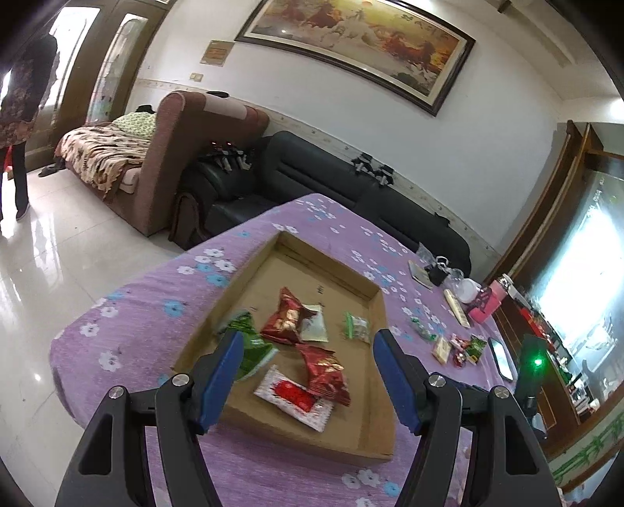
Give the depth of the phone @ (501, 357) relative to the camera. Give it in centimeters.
Around 50.6 cm.
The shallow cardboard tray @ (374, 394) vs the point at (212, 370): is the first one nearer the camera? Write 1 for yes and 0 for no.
0
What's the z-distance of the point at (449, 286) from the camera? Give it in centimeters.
It's 73.5 cm away.
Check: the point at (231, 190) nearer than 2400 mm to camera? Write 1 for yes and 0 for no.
1
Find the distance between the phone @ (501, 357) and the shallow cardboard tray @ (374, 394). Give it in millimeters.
Roughly 573 mm.
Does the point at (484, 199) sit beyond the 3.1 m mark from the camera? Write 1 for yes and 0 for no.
0
